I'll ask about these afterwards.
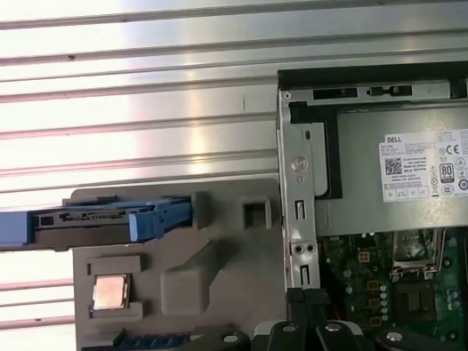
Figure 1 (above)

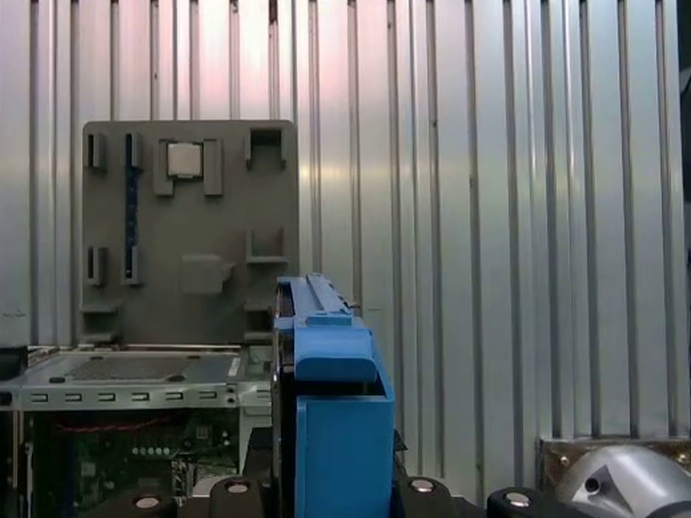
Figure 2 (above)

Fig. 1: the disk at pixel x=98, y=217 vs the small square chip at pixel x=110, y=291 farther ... the small square chip
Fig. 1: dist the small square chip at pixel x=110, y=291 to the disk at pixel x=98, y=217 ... 17 cm
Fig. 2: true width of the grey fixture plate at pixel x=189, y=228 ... 21 cm
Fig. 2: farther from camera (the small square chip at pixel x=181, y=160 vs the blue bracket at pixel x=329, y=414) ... the small square chip
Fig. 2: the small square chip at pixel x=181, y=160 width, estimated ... 3 cm
